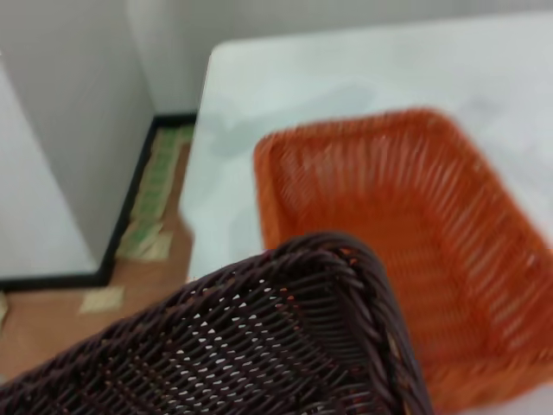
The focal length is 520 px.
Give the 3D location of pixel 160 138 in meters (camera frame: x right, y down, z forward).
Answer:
(-0.444, -0.254, 1.907)

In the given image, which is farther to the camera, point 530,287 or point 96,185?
point 96,185

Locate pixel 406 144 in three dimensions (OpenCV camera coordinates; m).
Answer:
(0.124, -0.064, 0.523)

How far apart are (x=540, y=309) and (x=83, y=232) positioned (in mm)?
1184

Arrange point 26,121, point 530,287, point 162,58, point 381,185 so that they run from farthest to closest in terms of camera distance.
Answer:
point 162,58 > point 26,121 > point 381,185 > point 530,287

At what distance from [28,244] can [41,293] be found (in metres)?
0.17

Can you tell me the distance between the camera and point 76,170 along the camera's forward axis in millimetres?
1284

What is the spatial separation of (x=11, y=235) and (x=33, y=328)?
0.25 meters

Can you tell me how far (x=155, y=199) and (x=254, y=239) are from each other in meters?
1.21

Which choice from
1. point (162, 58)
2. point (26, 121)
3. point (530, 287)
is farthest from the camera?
point (162, 58)

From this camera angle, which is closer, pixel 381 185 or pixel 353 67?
pixel 381 185

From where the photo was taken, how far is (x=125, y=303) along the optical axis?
4.543 ft

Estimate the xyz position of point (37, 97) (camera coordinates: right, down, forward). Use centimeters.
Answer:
(-50.9, -23.2, 109.8)

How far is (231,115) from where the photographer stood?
69.6 cm

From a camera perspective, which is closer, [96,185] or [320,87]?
[320,87]

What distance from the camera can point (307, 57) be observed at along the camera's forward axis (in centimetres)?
79.4

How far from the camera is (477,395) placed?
1.077 ft

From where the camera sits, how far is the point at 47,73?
44.32 inches

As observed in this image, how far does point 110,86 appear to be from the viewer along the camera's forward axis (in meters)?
1.43

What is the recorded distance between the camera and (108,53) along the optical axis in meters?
1.40

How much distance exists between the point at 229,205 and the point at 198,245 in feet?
0.21

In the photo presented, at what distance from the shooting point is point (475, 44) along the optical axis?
76.9 centimetres

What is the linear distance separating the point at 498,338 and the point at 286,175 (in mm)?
238
